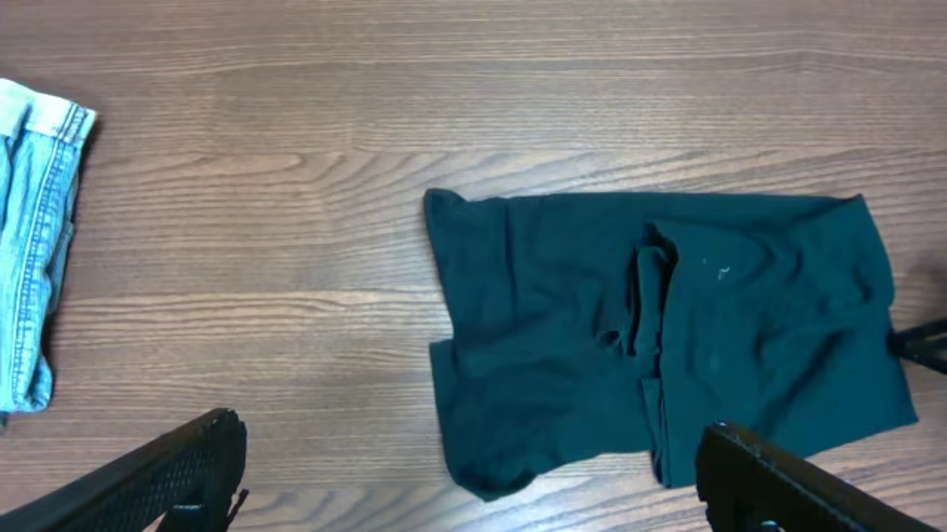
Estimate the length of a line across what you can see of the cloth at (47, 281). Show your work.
True span ≈ 24.5 cm
Endpoints: (47, 95), (47, 405)
Span in the image = 405 − 95 = 310 px
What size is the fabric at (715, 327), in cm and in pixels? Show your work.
True span ≈ 40.8 cm
Endpoints: (431, 347), (888, 316)
Span in the image = √((888 − 431)² + (347 − 316)²) = 458 px
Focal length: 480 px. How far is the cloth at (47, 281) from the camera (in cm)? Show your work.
Distance from the camera = focal length × true span ÷ span in the image = 480 × 24.5 ÷ 310 = 37.9 cm
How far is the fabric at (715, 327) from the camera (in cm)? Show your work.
Distance from the camera = focal length × true span ÷ span in the image = 480 × 40.8 ÷ 458 = 42.8 cm
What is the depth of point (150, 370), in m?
0.39
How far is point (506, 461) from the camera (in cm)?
38.1
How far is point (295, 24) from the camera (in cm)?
44.6
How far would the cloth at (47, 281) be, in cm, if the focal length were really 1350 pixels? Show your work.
Distance from the camera = focal length × true span ÷ span in the image = 1350 × 24.5 ÷ 310 = 106.7 cm
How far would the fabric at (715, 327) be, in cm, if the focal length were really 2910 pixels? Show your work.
Distance from the camera = focal length × true span ÷ span in the image = 2910 × 40.8 ÷ 458 = 259.2 cm
